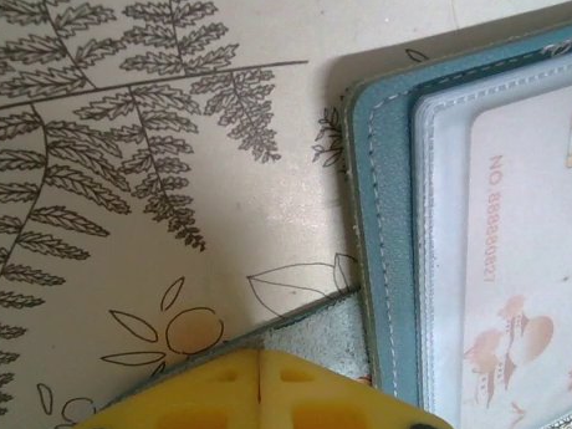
Input: Less than 4.6 cm from the camera: is that where the point at column 336, row 218 is? (yes/no)
Output: No
Input: What's the z-distance of the pinkish-white card @ column 544, row 258 from the camera, in cm?
Output: About 10.4 cm
Input: how far away is the table @ column 34, row 146 from the camera in this shot
Answer in cm.
Output: About 6.5 cm
Input: How far into the scene is the wallet @ column 388, row 270, counting from the camera, in cm?
Output: About 9.1 cm
Input: What's the distance to the point at column 405, row 20 from the camera position, in cm?
Output: About 8.0 cm
Input: If you measured from the camera, would the point at column 126, row 147 or the point at column 347, row 284 be closer?
Output: The point at column 126, row 147
Input: Identify the one closer to the camera: the point at column 139, row 403 or the point at column 410, row 286.
Output: The point at column 139, row 403
